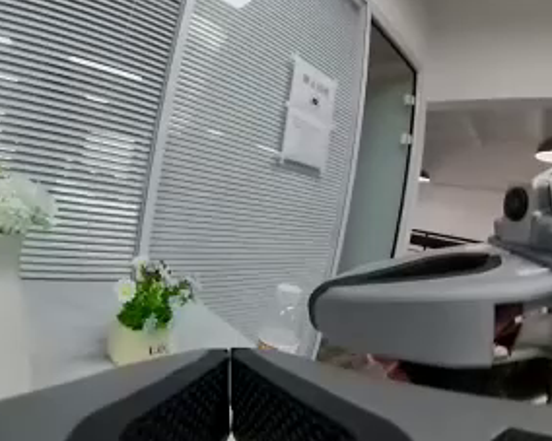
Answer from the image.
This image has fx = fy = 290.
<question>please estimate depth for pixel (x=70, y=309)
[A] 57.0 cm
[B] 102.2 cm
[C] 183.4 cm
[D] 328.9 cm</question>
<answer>A</answer>
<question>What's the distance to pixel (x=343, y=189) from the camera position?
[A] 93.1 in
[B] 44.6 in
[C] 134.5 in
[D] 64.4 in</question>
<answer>D</answer>
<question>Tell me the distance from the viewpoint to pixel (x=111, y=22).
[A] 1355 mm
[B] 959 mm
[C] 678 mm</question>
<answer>C</answer>
